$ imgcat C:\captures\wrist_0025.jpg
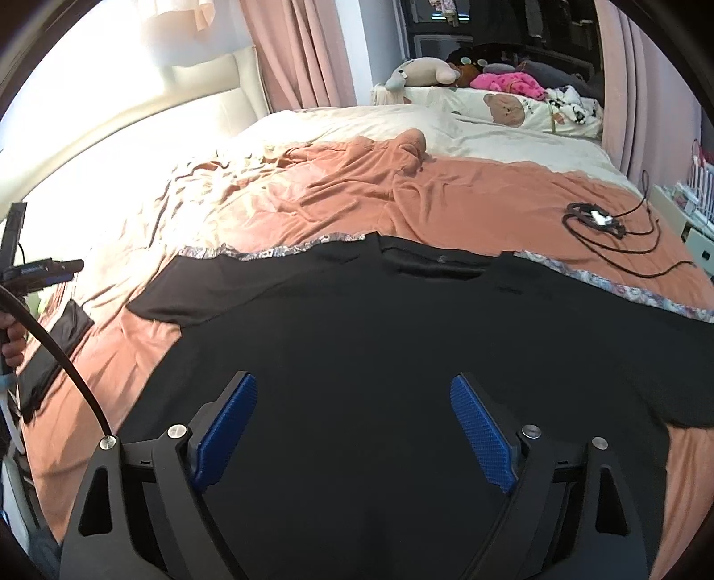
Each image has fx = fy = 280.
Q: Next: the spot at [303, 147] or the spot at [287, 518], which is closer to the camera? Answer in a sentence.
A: Between the spot at [303, 147] and the spot at [287, 518], the one more in the foreground is the spot at [287, 518].
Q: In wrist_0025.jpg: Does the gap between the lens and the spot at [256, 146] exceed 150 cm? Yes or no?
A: No.
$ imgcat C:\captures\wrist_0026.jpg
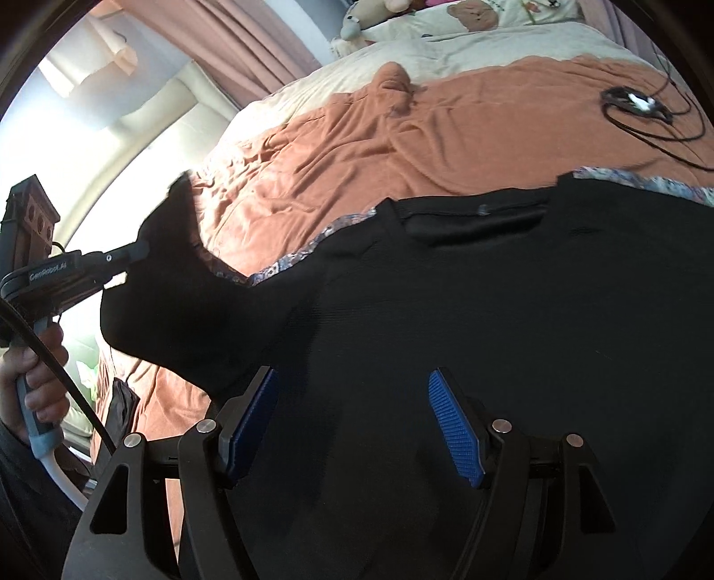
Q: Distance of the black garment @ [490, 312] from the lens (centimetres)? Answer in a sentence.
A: The black garment @ [490, 312] sits 18.9 cm from the camera.
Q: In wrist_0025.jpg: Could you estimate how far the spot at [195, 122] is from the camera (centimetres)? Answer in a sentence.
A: The photo places the spot at [195, 122] at a depth of 93.3 cm.
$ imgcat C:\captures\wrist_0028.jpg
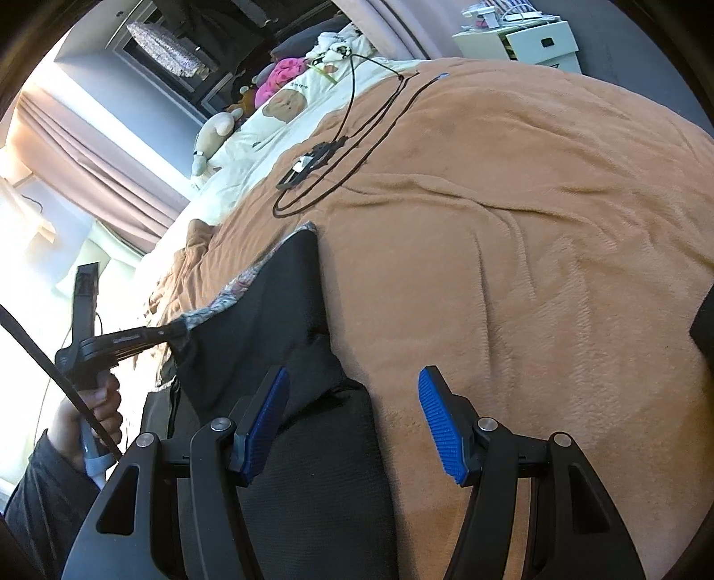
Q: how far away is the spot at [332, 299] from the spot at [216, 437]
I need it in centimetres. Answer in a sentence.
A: The estimated distance from the spot at [332, 299] to the spot at [216, 437] is 17.9 cm.
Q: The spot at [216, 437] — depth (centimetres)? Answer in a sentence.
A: The distance between the lens and the spot at [216, 437] is 6.7 cm.
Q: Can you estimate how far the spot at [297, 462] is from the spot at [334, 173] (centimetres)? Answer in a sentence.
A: Between the spot at [334, 173] and the spot at [297, 462], the distance is 34.0 cm.
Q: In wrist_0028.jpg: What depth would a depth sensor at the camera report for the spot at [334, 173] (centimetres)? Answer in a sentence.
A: From the lens, the spot at [334, 173] is about 35.5 cm away.
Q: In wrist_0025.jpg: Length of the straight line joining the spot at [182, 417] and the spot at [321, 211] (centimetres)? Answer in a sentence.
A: The 3D distance between the spot at [182, 417] and the spot at [321, 211] comes to 40.7 cm.
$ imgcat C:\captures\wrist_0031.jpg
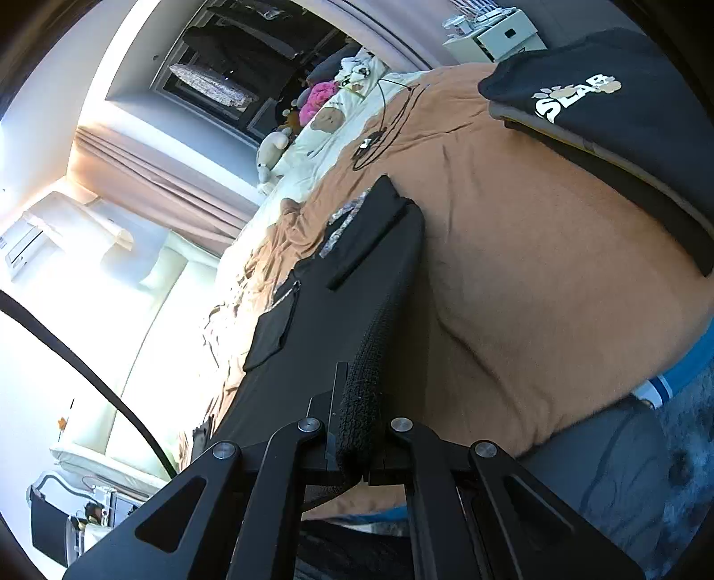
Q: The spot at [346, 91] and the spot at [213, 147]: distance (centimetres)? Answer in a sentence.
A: The Euclidean distance from the spot at [346, 91] to the spot at [213, 147] measures 122.4 cm.
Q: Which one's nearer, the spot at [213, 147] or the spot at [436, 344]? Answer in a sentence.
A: Comparing the spot at [213, 147] with the spot at [436, 344], the nearer to the camera is the spot at [436, 344].
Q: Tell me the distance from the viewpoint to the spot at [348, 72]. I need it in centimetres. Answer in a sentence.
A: In this image, the depth of the spot at [348, 72] is roughly 128.7 cm.
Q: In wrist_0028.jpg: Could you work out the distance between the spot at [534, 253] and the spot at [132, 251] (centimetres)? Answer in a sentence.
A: Between the spot at [534, 253] and the spot at [132, 251], the distance is 211.9 cm.
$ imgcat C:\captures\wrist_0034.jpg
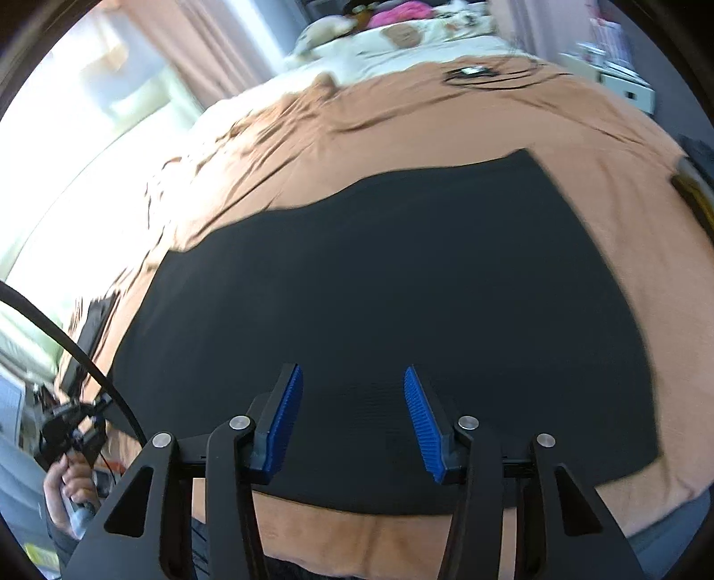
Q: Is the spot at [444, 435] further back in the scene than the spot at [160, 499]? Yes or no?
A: Yes.
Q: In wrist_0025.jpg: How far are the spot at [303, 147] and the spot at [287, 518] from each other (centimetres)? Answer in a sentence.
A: In the real scene, the spot at [303, 147] and the spot at [287, 518] are separated by 86.9 cm, point to point.
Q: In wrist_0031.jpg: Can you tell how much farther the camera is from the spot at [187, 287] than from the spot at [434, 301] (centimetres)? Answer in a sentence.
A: The range offset of the spot at [187, 287] beyond the spot at [434, 301] is 144.3 cm.
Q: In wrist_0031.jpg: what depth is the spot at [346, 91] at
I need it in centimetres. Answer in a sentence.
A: From where the picture was taken, the spot at [346, 91] is about 136.5 cm away.
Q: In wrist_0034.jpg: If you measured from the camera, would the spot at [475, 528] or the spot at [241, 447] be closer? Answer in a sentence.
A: The nearer to the camera, of the spot at [475, 528] and the spot at [241, 447], is the spot at [475, 528].
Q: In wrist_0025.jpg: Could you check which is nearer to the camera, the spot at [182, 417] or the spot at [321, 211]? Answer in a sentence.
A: From the camera's viewpoint, the closer of the spot at [182, 417] and the spot at [321, 211] is the spot at [182, 417].
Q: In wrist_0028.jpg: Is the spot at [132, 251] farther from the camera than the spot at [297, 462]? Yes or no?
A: Yes.
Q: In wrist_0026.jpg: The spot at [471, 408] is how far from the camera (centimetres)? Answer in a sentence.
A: The camera's distance to the spot at [471, 408] comes out to 8.3 cm.
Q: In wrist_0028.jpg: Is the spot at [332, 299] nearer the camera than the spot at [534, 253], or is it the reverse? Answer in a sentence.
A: Of the spot at [332, 299] and the spot at [534, 253], nearest the camera position is the spot at [534, 253].
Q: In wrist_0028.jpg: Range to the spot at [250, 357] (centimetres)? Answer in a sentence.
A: The spot at [250, 357] has a depth from the camera of 26.4 cm.
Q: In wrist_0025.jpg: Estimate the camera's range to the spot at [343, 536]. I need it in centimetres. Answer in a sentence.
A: The depth of the spot at [343, 536] is 15.3 cm.
